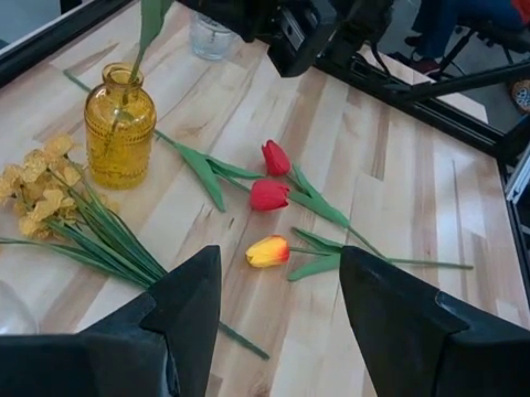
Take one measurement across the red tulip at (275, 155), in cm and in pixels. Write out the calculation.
Actual span ≈ 4.6 cm
Edges: (272, 140), (280, 175)
Span in the image = √((280 − 272)² + (175 − 140)²) = 36 px
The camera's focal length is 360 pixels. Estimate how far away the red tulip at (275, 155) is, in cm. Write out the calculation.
Depth = focal length × actual span ÷ span in the image = 360 × 4.6 ÷ 36 = 46.0 cm
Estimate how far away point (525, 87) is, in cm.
293.4
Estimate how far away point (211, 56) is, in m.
0.572
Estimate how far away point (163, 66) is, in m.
0.529
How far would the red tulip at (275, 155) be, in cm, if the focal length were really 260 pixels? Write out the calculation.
Depth = focal length × actual span ÷ span in the image = 260 × 4.6 ÷ 36 = 33.2 cm
